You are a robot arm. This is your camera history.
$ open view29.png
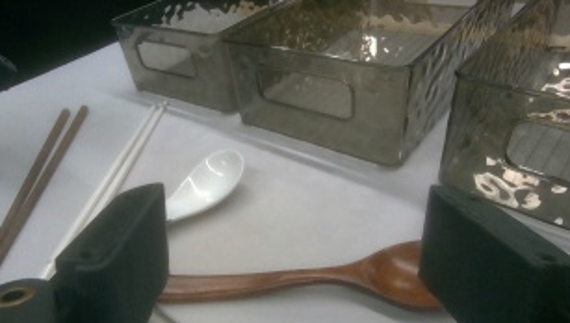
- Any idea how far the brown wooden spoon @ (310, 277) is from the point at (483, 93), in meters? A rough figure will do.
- approximately 0.13 m
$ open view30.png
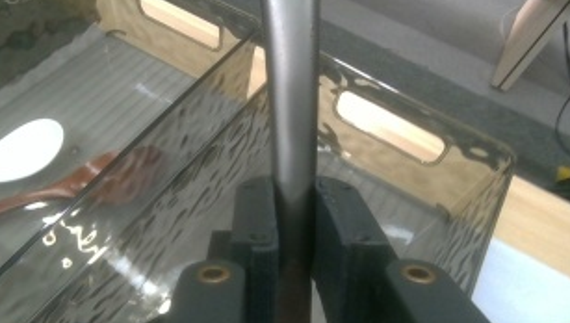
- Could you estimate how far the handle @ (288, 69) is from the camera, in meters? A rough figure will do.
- approximately 0.08 m
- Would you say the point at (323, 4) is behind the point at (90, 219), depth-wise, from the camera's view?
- yes
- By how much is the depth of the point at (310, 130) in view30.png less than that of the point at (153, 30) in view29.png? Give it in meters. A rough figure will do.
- 0.29 m
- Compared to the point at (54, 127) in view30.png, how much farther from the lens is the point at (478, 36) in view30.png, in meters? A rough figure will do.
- approximately 1.52 m
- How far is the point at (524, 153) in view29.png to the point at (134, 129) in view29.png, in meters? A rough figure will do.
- approximately 0.32 m
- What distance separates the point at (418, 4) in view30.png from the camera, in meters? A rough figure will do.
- approximately 1.85 m
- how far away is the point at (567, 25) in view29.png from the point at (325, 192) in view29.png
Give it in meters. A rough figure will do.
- approximately 0.31 m
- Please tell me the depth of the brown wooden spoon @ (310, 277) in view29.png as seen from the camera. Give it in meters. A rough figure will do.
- approximately 0.21 m
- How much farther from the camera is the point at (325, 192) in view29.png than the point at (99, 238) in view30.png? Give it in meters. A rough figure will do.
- 0.05 m
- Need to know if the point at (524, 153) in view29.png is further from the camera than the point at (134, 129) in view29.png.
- no
